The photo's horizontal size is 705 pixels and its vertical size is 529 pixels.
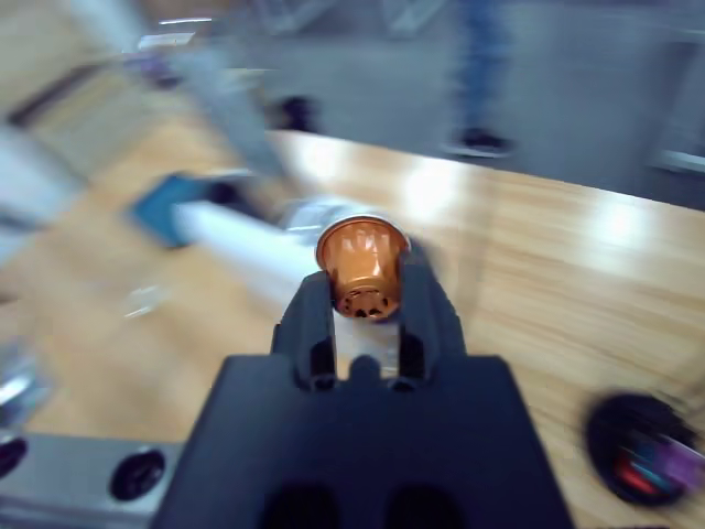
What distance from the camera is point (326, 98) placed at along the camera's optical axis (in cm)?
238.2

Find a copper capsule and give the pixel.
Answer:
[360, 265]

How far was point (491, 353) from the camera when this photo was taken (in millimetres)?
412

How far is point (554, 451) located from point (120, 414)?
0.57 meters

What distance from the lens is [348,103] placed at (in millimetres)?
2284

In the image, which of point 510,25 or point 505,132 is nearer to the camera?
point 505,132

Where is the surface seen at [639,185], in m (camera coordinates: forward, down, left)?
(1.395, -0.409, -1.200)

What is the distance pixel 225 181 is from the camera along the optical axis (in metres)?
0.34

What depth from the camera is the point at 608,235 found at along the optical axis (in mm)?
463

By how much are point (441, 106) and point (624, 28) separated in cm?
95.3

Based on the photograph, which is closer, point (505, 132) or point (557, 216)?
point (557, 216)

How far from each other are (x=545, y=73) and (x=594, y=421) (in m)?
2.29

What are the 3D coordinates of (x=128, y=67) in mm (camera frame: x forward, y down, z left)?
(1051, -697, 766)

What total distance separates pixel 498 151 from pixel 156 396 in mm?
1775

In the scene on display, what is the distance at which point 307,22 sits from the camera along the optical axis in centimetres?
328.9

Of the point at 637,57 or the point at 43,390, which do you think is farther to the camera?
the point at 637,57

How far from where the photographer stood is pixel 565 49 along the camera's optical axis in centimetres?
181.4

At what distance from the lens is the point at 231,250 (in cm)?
33.0
